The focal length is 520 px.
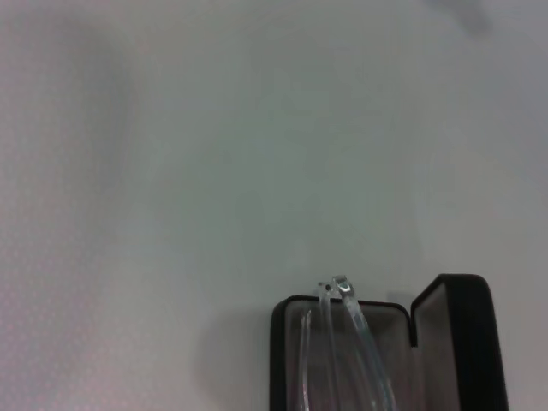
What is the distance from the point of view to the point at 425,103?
0.278m

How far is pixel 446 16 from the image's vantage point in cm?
30.2

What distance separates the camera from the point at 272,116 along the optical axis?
0.822ft

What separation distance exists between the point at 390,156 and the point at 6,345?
0.188 metres

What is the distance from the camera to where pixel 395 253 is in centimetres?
24.4

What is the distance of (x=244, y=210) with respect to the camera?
0.230 metres

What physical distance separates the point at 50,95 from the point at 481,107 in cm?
22.3

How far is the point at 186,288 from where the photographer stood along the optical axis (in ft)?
0.701

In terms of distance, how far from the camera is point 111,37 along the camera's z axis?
240 millimetres

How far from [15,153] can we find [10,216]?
0.089 feet

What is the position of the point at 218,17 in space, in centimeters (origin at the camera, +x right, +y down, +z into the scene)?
(-3.0, -9.3, 25.7)

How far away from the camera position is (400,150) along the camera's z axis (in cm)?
26.6

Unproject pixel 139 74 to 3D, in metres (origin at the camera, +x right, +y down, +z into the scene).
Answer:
(-0.064, -0.061, 0.239)

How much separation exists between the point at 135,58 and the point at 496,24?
21.6cm

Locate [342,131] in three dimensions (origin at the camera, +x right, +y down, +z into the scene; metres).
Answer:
(0.031, -0.038, 0.258)

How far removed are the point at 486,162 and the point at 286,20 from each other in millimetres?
129

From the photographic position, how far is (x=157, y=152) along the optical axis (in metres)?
0.229

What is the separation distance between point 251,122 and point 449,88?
0.386 feet
